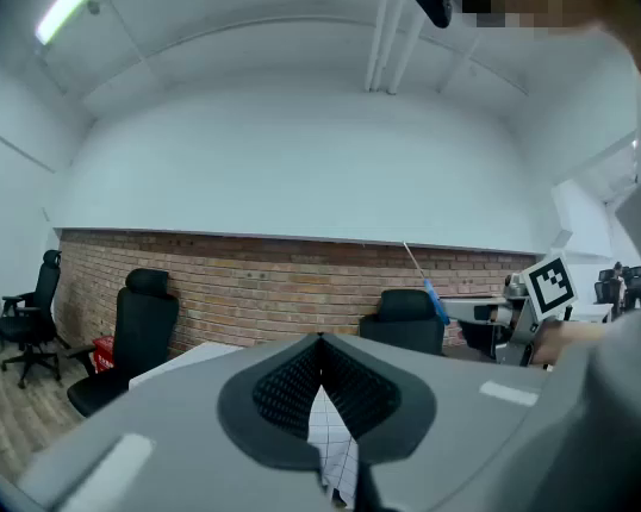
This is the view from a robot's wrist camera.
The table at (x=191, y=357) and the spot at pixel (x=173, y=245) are 768 mm apart.
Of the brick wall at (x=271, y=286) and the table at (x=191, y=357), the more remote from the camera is the brick wall.
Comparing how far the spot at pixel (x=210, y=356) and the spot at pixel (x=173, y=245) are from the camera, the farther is the spot at pixel (x=173, y=245).
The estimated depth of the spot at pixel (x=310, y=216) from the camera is 962 mm.
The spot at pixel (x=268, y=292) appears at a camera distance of 1026 mm.
